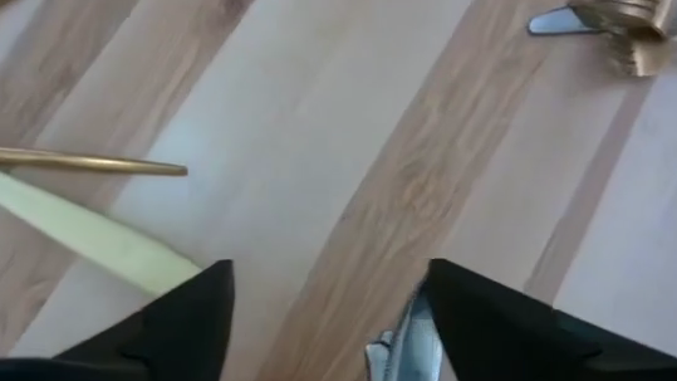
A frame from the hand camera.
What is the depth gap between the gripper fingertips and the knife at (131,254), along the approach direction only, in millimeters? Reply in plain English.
Measured along the approach axis, the fingertips are short of the knife at (131,254) by 59 millimeters.

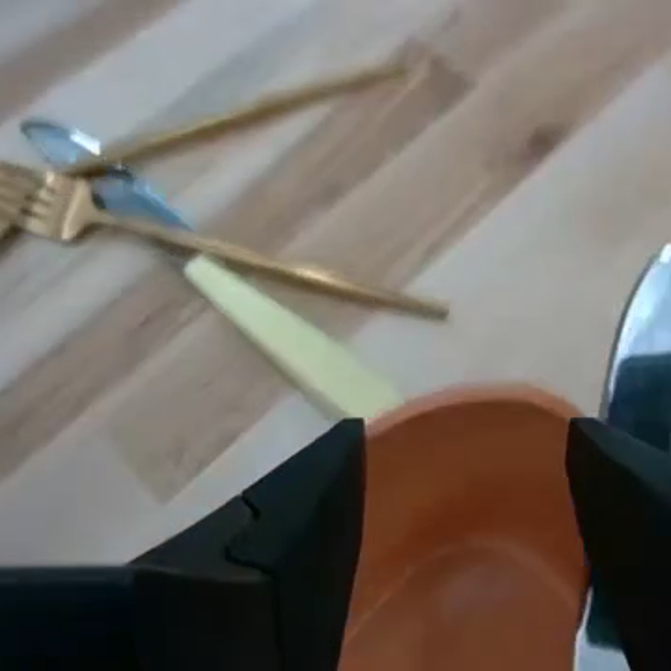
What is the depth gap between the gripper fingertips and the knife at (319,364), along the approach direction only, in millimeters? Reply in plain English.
Measured along the approach axis, the fingertips are short of the knife at (319,364) by 84 millimeters.

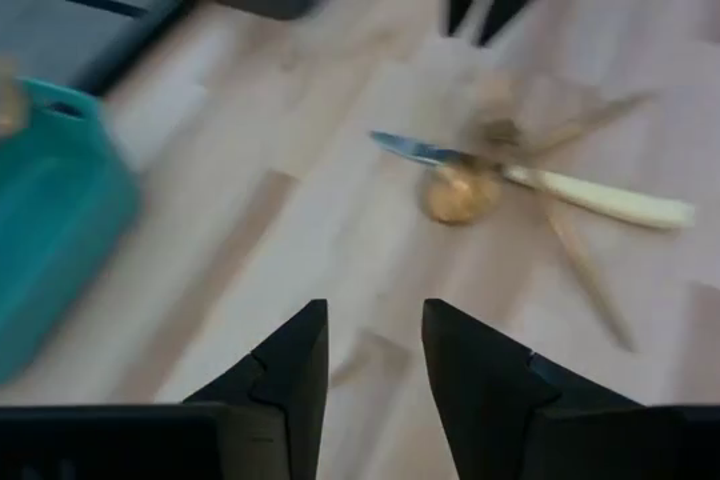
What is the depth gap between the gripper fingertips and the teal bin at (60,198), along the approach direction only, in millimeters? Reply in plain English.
Measured along the approach axis, the fingertips are short of the teal bin at (60,198) by 242 millimeters.

